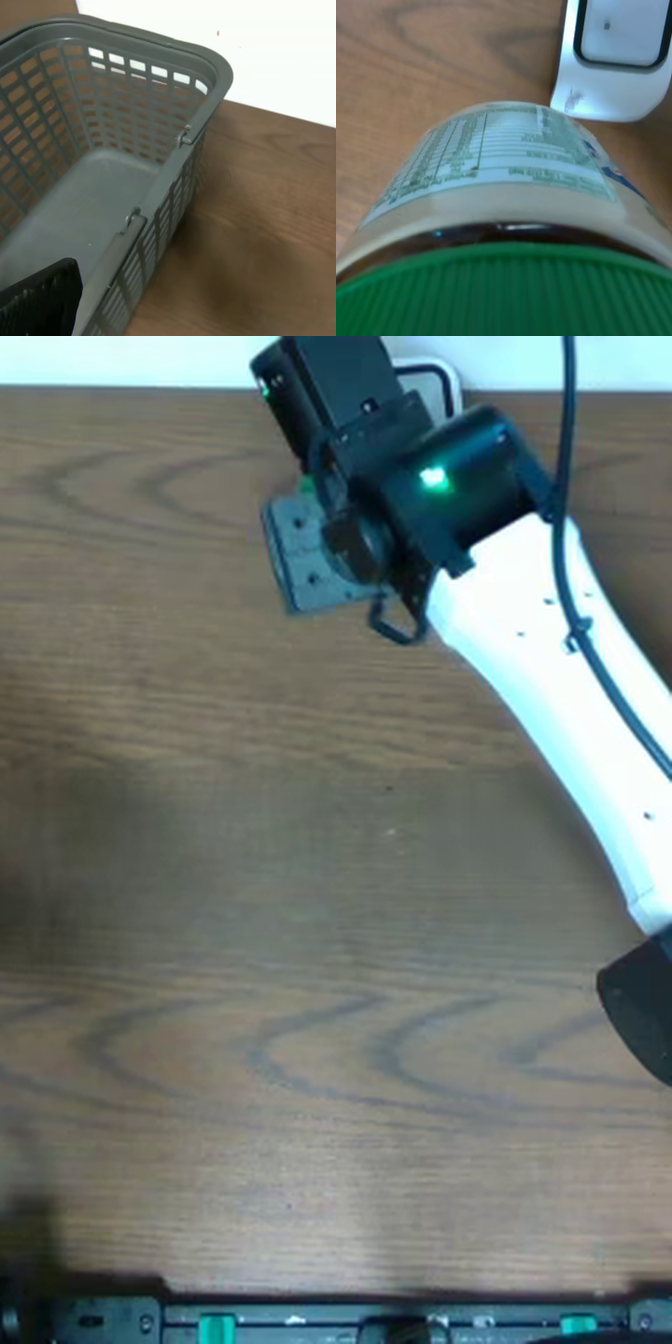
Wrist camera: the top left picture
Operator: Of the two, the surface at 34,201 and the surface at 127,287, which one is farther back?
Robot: The surface at 34,201.
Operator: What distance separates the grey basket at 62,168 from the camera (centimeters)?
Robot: About 59.7cm.
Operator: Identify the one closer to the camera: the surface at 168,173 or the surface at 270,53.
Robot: The surface at 168,173.
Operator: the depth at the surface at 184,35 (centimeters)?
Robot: About 69.9cm.
